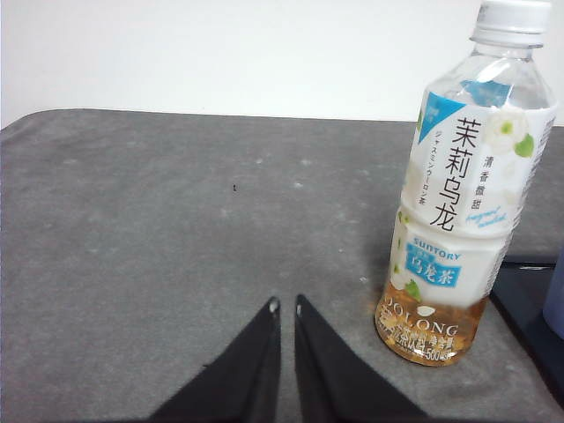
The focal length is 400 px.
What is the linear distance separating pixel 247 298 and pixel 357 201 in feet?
0.653

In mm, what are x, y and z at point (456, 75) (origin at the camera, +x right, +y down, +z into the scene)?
(82, -67, 197)

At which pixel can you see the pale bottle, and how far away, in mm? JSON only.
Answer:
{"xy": [466, 185], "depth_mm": 204}

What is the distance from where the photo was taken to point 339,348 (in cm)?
8.8

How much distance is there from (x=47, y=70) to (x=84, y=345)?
56.4cm

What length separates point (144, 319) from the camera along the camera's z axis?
0.290 m

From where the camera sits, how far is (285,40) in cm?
64.5

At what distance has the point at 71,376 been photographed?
0.809ft

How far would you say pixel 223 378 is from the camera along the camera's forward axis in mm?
78

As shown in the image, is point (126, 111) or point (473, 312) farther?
point (126, 111)

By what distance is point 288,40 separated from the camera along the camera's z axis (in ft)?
2.116

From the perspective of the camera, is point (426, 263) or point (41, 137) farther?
point (41, 137)

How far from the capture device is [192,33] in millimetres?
636

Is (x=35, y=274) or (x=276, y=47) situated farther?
(x=276, y=47)

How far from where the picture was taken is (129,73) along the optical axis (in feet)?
2.172

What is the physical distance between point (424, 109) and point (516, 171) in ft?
0.175

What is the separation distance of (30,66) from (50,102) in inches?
2.42

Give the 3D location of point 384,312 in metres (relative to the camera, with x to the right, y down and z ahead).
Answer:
(0.065, 0.068, 0.270)
